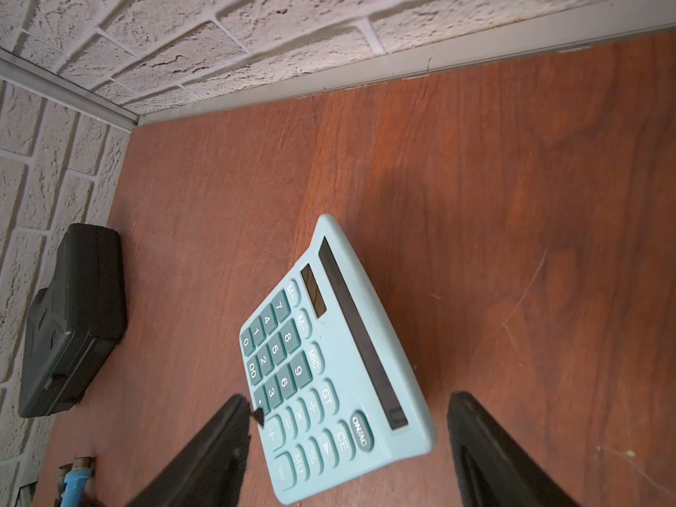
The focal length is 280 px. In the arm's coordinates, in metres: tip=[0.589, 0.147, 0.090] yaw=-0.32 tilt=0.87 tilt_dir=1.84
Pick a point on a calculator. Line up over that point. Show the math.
Calculator: at (336, 391)
Going straight down, the gripper lands at: (432, 374)
Offset right in the picture ≈ -0.028 m
Offset up in the picture ≈ -0.003 m
Picture right, in the arm's axes = (cos(yaw), sin(yaw)) = (cos(-0.32), sin(-0.32)) = (0.949, -0.315)
Picture up, in the arm's axes = (-sin(yaw), cos(yaw)) = (0.315, 0.949)
Move = offset right × picture right + offset up × picture up = -0.028 × (0.949, -0.315) + (-0.003) × (0.315, 0.949) = (-0.028, 0.006) m
Goal = tip + move = (0.589, 0.147) + (-0.028, 0.006) = (0.561, 0.153) m
Distance to move = √((-0.028)² + 0.006²) = 0.029 m
Lined up already (within 0.02 m)? 0.029 ≥ 0.02, so no
